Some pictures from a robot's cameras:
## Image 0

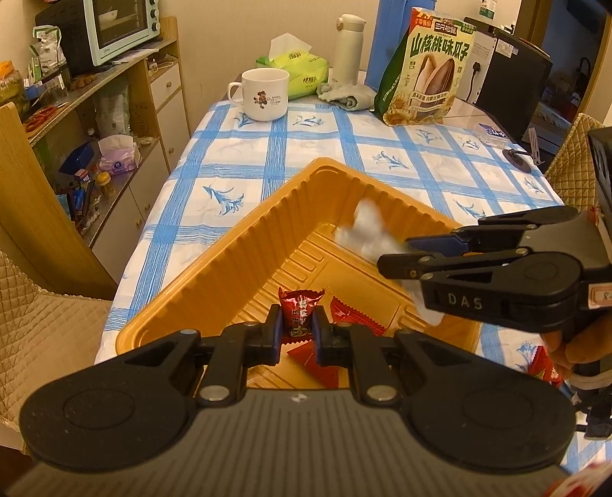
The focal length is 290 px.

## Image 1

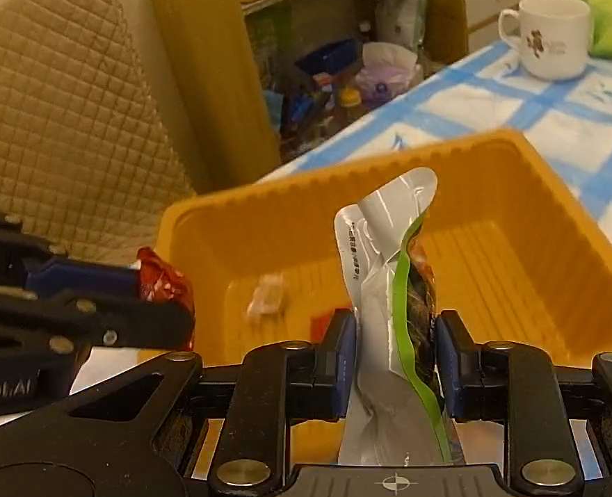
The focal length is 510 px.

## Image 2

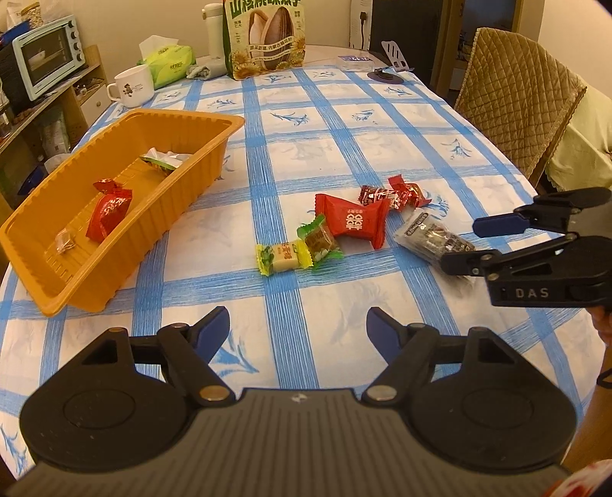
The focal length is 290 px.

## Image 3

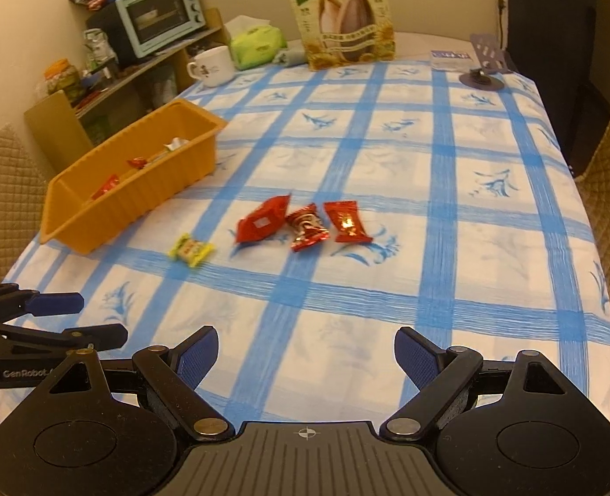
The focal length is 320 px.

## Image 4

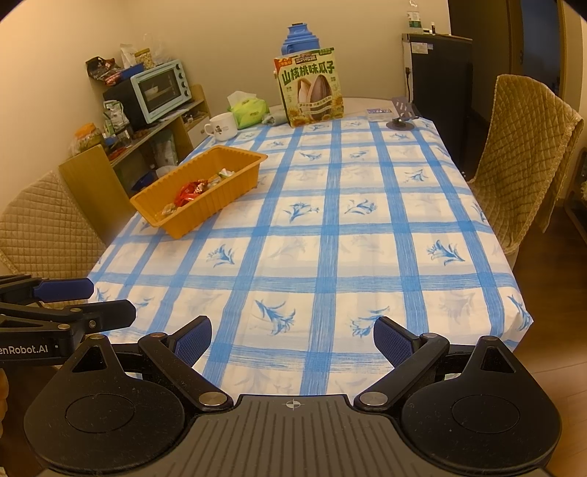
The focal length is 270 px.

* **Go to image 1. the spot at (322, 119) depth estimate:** 1.034 meters
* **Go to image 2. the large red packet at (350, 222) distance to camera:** 0.240 meters
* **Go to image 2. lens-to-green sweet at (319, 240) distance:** 0.235 meters
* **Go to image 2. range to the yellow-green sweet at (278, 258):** 0.234 meters
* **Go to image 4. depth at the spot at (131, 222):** 0.598 meters
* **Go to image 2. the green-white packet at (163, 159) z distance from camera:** 0.314 meters
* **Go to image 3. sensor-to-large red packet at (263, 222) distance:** 0.298 meters
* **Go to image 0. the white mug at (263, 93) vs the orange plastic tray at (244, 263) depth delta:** 0.186 meters
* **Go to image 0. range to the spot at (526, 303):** 0.086 meters
